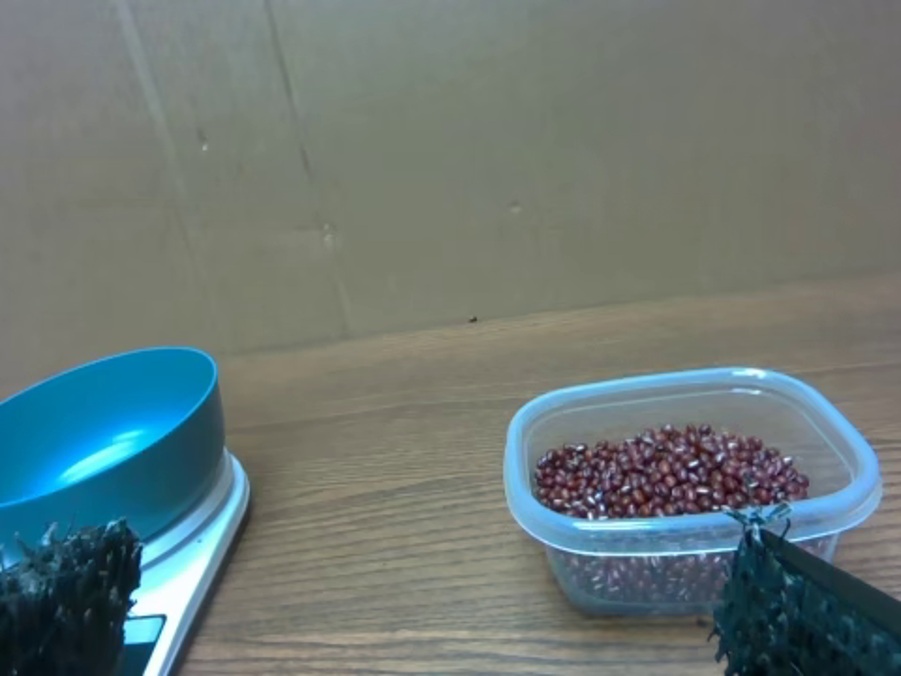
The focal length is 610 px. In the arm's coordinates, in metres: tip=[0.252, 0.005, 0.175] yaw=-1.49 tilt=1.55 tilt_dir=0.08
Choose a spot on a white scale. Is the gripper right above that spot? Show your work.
White scale: pixel (201, 536)
Spot straight below the gripper: below the picture
Error right in the picture ≈ -0.175 m
Error up in the picture ≈ 0.206 m
Picture right, in the arm's axes = (cos(yaw), sin(yaw)) = (cos(-1.49), sin(-1.49)) = (0.081, -0.997)
Picture up, in the arm's axes = (-sin(yaw), cos(yaw)) = (0.997, 0.081)
Move = error right · picture right + error up · picture up = -0.175 · (0.081, -0.997) + 0.206 · (0.997, 0.081) = (0.191, 0.191) m
Goal = tip + move = (0.252, 0.005) + (0.191, 0.191) = (0.443, 0.196) m
Distance to move = √(0.191² + 0.191²) = 0.270 m
Lined up (within 0.02 m)? 0.270 ≥ 0.02, so no
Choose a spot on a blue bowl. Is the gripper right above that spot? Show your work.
Blue bowl: pixel (77, 451)
Spot straight below the gripper: below the picture
Error right in the picture ≈ -0.284 m
Error up in the picture ≈ 0.277 m
Picture right, in the arm's axes = (cos(yaw), sin(yaw)) = (cos(-1.49), sin(-1.49)) = (0.081, -0.997)
Picture up, in the arm's axes = (-sin(yaw), cos(yaw)) = (0.997, 0.081)
Move = error right · picture right + error up · picture up = -0.284 · (0.081, -0.997) + 0.277 · (0.997, 0.081) = (0.253, 0.306) m
Goal = tip + move = (0.252, 0.005) + (0.253, 0.306) = (0.505, 0.311) m
Distance to move = √(0.253² + 0.306²) = 0.397 m
Lined up (within 0.02 m)? 0.397 ≥ 0.02, so no
